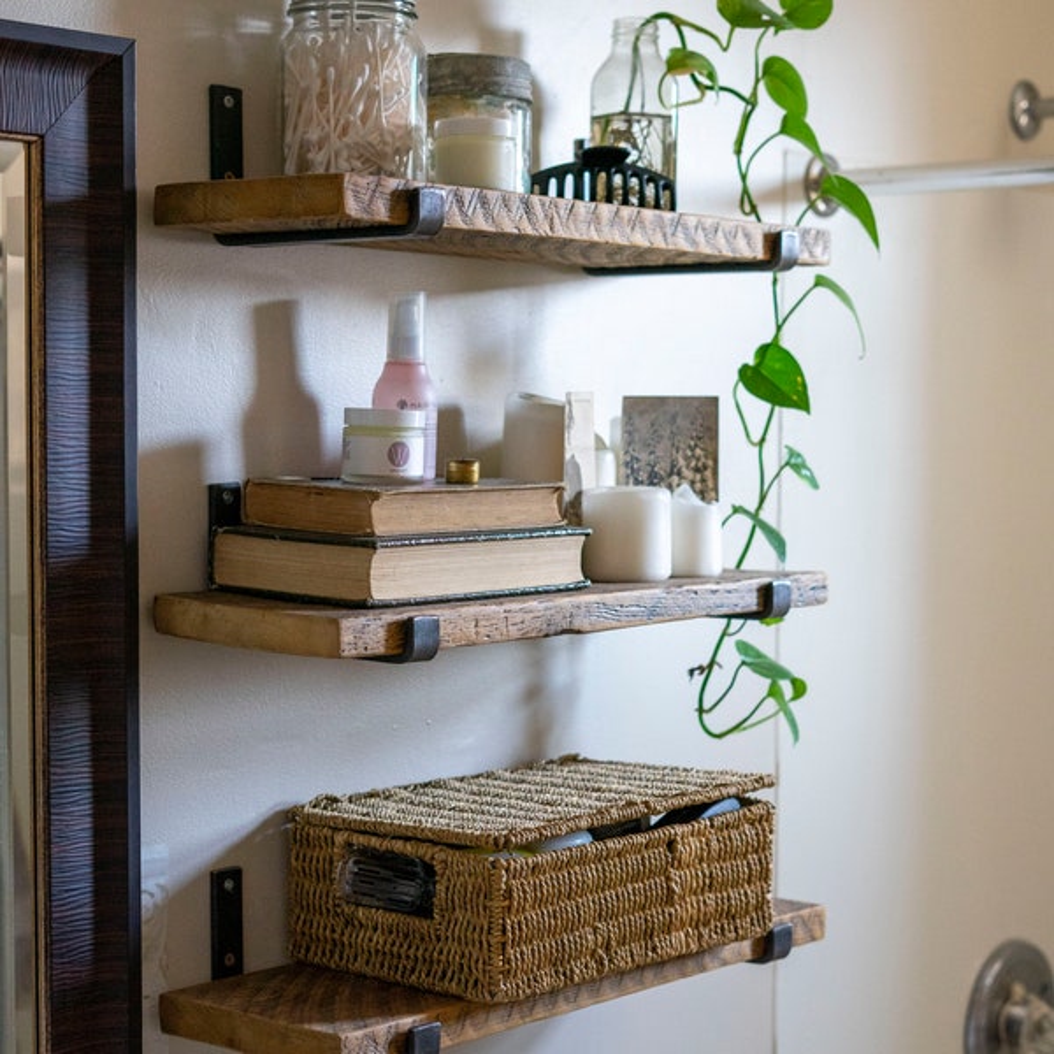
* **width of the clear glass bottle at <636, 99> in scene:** 0.2 feet
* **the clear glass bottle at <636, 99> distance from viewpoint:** 6.9 feet
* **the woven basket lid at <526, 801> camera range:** 6.5 feet
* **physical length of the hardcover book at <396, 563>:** 0.8 feet
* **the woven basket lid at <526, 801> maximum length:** 1.1 feet
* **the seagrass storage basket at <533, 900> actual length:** 1.1 feet
